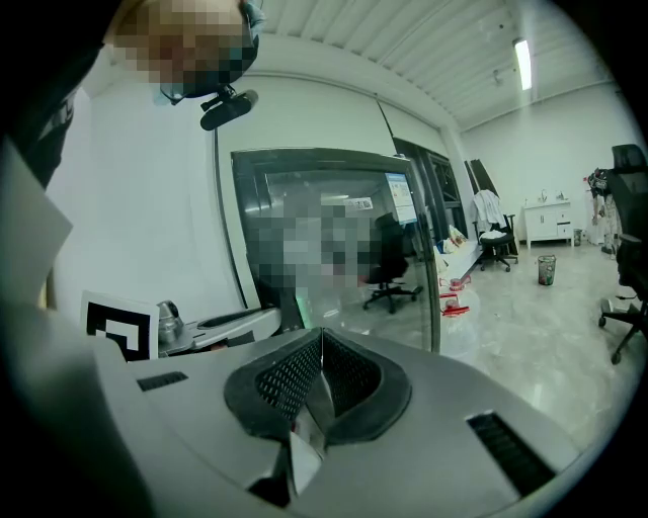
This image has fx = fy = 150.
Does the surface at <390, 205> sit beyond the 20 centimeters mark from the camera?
Yep
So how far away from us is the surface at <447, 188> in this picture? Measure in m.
2.134 meters
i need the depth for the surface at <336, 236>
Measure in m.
0.236 meters
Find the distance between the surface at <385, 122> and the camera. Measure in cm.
139.0 centimeters
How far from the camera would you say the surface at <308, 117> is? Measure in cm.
99.3 centimeters
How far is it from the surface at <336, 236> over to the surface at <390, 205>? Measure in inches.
5.4 inches
